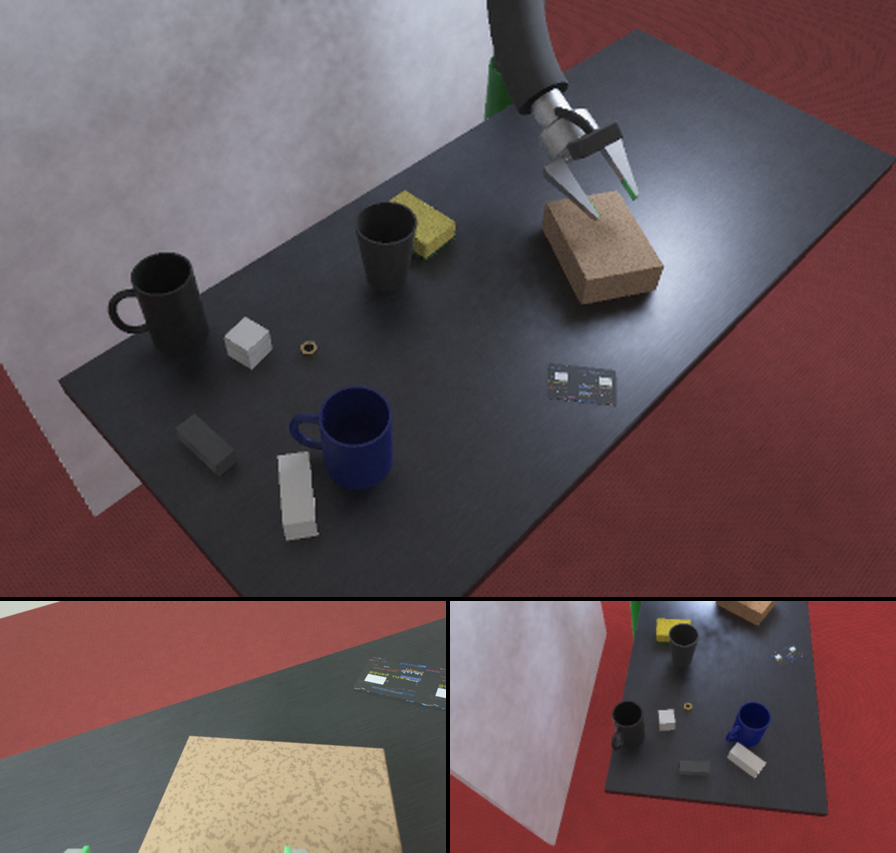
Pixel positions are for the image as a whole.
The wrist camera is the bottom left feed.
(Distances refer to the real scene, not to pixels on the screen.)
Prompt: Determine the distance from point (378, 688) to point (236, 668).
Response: 1.60m.

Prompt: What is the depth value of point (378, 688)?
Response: 0.25m.

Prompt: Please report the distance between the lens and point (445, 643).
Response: 0.27m.

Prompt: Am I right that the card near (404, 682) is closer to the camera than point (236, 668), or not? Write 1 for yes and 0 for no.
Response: 1

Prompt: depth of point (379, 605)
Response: 2.04m.

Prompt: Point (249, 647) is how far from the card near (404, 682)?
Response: 1.80m.

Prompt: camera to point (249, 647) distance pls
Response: 1.97m.

